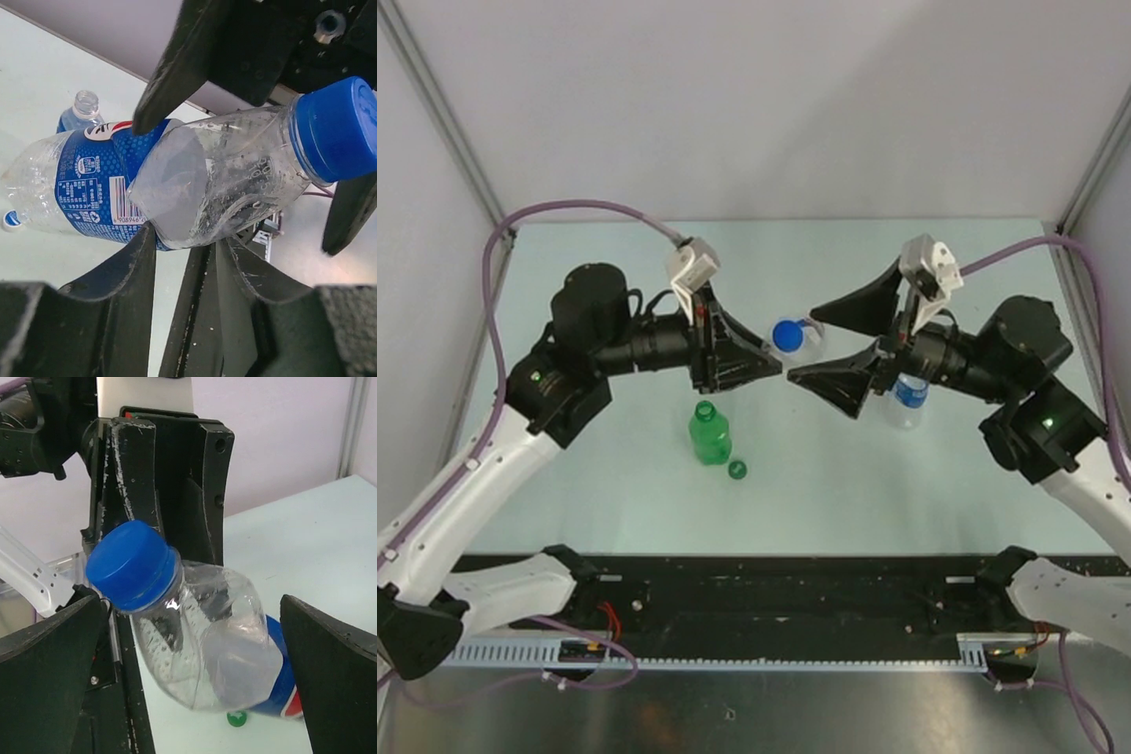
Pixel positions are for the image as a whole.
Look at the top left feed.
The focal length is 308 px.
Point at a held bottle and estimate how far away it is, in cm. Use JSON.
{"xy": [212, 181], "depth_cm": 11.3}
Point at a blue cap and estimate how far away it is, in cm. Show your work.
Pixel: (341, 130)
Edges: (324, 88), (354, 177)
Size in pixels = √((354 − 324)² + (177 − 88)²) = 94 px
Physical size ≈ 3.0 cm
Depth = focal length × physical size ÷ size in pixels = 308 × 3.0 ÷ 94 = 9.8 cm
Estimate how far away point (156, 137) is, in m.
0.15
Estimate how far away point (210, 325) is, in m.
0.50
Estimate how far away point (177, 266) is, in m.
0.53
